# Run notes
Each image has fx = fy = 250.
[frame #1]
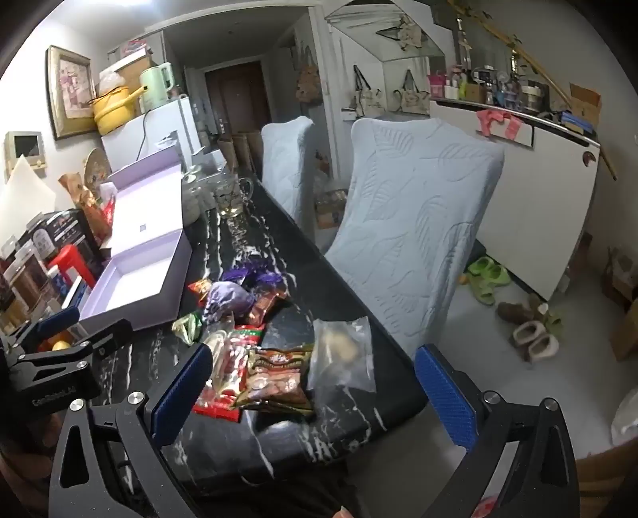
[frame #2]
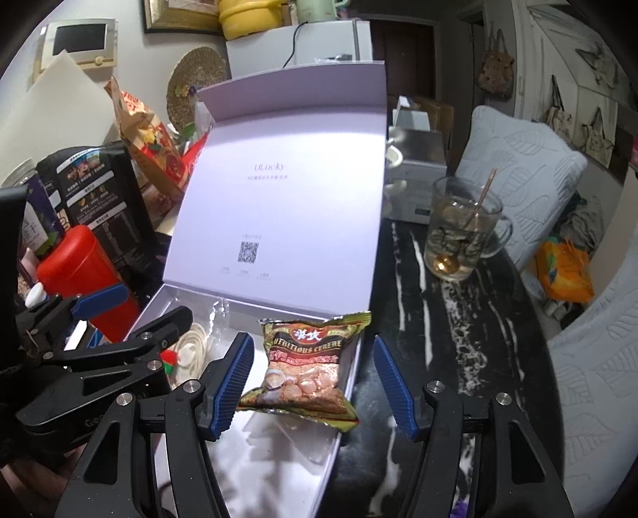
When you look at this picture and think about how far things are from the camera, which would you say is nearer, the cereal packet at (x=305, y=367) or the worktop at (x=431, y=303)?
I'd say the cereal packet.
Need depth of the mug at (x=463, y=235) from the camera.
About 8.8 in from the camera.
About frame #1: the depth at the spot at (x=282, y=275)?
That's 15.7 in.
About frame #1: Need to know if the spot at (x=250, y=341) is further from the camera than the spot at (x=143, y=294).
no
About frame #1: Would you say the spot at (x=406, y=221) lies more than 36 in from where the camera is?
no
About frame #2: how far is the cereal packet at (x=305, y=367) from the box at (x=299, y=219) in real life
I'd say 4.9 in.
